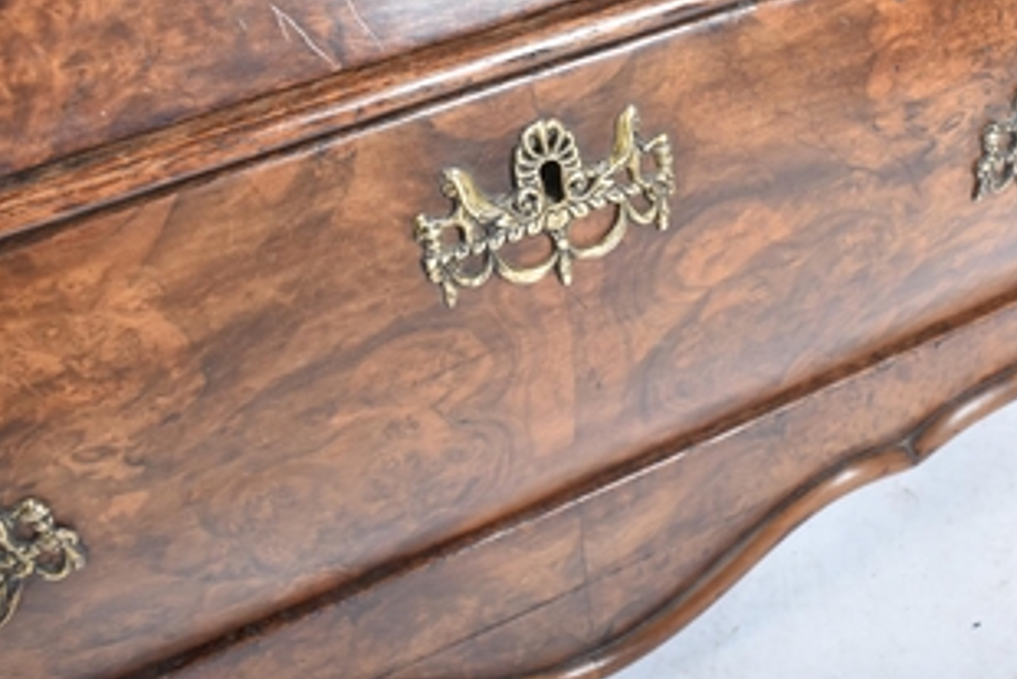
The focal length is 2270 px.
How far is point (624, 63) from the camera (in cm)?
99.9
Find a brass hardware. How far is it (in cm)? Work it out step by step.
Pixel: (546, 208)
Edge pixels: (424, 257), (670, 155)
Size in pixels = √((670 − 424)² + (257 − 155)²) = 266 px
Actual size ≈ 11.8 cm
Depth = focal length × actual size / size in pixels = 2270 × 11.8 / 266 = 100.7 cm
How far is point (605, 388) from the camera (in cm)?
110.8
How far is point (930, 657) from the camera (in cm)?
132.8
